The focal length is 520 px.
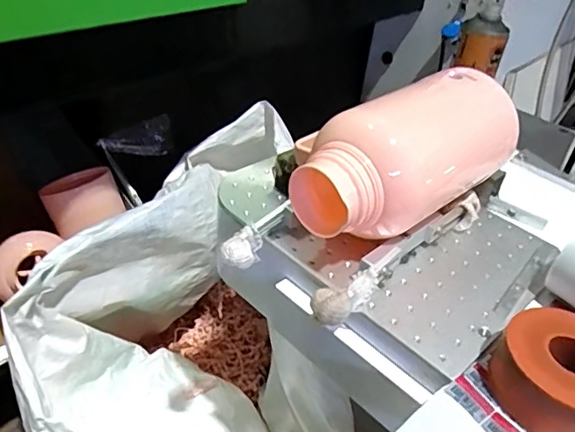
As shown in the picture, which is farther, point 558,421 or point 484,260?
point 484,260

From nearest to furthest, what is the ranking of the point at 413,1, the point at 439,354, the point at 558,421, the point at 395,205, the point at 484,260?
the point at 558,421 < the point at 439,354 < the point at 395,205 < the point at 484,260 < the point at 413,1

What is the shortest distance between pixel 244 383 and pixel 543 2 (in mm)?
1246

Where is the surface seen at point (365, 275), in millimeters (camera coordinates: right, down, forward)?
(71, 54, 466)

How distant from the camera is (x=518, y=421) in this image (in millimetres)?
397

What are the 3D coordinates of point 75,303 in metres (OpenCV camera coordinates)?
(-0.318, 0.130, 0.772)

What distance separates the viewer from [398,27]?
4.616ft

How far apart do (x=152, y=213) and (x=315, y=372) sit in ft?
1.179

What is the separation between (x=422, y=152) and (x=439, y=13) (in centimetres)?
99.7

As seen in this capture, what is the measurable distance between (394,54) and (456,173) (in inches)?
40.94

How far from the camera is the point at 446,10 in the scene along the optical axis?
1.329 m

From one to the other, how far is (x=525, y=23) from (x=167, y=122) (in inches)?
40.36

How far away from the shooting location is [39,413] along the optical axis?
0.618 m

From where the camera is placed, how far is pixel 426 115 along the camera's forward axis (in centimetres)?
50.4

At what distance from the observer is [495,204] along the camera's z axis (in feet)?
2.048

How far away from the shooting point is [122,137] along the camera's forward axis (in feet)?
3.291

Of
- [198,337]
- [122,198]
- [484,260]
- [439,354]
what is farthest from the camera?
[198,337]

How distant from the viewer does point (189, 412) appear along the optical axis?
818 mm

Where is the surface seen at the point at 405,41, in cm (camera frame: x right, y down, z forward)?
(32.6, -48.4, 143.1)

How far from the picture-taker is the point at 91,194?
36.13 inches

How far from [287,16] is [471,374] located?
844 millimetres

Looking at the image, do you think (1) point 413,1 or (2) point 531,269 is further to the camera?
(1) point 413,1

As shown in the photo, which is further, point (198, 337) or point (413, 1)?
point (413, 1)
